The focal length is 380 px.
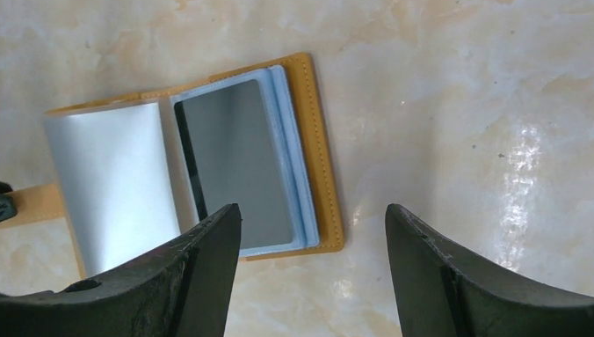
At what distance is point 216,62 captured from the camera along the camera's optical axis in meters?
0.213

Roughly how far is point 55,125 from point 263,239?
14.0 cm

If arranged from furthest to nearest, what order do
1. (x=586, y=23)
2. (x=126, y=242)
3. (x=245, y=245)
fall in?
(x=126, y=242), (x=245, y=245), (x=586, y=23)

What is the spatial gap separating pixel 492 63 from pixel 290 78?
0.323 ft

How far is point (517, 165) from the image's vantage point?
0.170 m

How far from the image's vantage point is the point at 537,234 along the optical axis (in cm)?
17.0

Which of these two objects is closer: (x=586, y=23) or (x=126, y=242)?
(x=586, y=23)

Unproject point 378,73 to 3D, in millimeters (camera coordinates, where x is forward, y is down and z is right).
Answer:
(185, -47, 41)

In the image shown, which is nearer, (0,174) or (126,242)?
(126,242)

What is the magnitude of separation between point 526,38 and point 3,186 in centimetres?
28.5

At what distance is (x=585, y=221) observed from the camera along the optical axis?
0.163 meters

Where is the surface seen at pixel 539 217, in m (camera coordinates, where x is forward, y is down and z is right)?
(0.169, 0.023, 0.113)

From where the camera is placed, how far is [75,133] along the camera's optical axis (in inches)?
8.88

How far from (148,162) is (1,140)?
0.421 feet

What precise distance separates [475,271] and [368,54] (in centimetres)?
13.2

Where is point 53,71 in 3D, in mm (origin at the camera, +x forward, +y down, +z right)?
(250, -62, -155)

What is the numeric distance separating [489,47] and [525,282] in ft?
0.423

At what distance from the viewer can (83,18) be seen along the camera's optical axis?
238 mm

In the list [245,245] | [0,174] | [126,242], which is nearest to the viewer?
[245,245]

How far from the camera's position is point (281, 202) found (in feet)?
0.648

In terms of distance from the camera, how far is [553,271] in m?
0.169

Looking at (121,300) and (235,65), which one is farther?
(235,65)

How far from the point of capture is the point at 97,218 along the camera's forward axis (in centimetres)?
23.2
